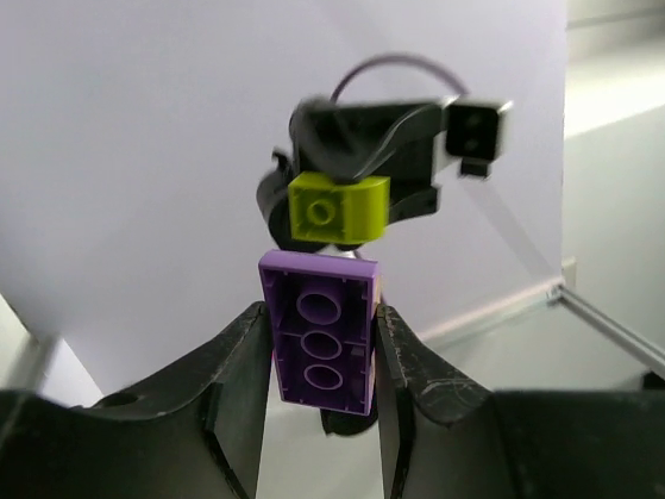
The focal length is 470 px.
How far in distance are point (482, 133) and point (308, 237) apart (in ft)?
0.542

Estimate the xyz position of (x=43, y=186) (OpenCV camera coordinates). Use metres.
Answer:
(-0.394, -0.086, 0.640)

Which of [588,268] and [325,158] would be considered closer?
[325,158]

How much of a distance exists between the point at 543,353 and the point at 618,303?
0.983 feet

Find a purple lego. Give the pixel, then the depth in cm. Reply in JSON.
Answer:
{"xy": [321, 340], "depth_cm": 14.6}

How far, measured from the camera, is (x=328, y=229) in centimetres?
25.0

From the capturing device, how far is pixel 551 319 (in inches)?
42.60

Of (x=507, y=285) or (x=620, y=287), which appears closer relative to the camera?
(x=507, y=285)

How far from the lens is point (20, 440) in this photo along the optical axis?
3.7 cm

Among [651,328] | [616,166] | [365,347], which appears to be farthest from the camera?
[651,328]

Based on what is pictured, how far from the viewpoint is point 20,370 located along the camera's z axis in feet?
2.024

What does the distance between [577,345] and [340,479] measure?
0.695 m

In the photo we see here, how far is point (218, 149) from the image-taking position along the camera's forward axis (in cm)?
69.2

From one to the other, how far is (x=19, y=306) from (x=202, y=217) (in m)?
0.300

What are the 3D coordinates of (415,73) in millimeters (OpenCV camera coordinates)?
(129, -271, 722)

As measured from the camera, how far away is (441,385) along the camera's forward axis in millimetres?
80

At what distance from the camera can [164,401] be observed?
71 millimetres

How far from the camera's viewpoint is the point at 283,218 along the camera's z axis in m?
0.392
